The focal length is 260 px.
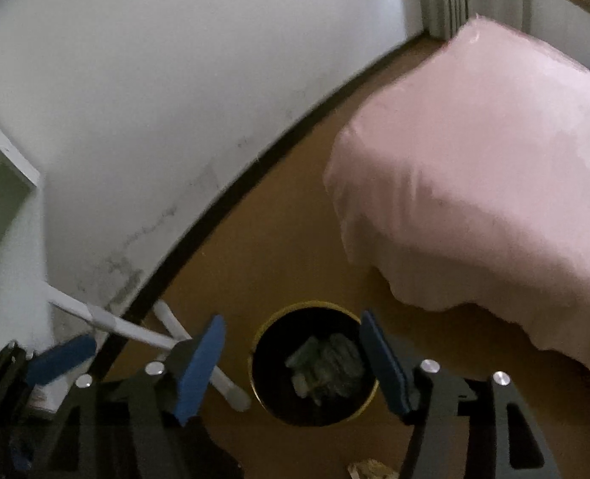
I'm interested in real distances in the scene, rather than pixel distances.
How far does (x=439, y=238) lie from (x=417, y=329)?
14.15 inches

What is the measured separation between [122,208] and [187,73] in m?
0.435

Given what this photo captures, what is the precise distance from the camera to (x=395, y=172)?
36.1cm

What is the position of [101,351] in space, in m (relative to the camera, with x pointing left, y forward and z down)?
(0.715, 0.699, 0.402)

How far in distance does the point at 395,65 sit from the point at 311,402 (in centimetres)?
189.2

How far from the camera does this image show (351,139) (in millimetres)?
416

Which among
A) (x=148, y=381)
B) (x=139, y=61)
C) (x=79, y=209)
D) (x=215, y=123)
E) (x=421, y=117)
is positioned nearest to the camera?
(x=148, y=381)

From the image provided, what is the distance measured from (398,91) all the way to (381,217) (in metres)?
0.319

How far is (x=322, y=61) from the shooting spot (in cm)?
97.8

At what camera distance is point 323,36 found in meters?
0.900

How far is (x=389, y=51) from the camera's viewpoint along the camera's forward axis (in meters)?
1.345

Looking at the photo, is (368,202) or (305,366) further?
(305,366)

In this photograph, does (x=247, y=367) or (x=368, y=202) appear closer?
(x=368, y=202)

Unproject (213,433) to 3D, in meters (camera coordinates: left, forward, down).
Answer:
(0.225, 0.546, 0.529)

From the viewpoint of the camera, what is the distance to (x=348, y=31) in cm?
99.0

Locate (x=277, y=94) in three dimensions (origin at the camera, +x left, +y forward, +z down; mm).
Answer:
(68, 900, -561)

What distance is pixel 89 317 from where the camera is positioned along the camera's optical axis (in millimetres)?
369

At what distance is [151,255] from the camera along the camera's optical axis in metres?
0.789

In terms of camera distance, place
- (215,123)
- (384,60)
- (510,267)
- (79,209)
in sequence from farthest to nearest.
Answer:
(384,60) > (215,123) > (79,209) > (510,267)

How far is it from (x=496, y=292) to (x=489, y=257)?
68mm

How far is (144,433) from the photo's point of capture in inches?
1.65

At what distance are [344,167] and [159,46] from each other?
0.603m

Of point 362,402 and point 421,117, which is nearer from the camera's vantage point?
point 362,402
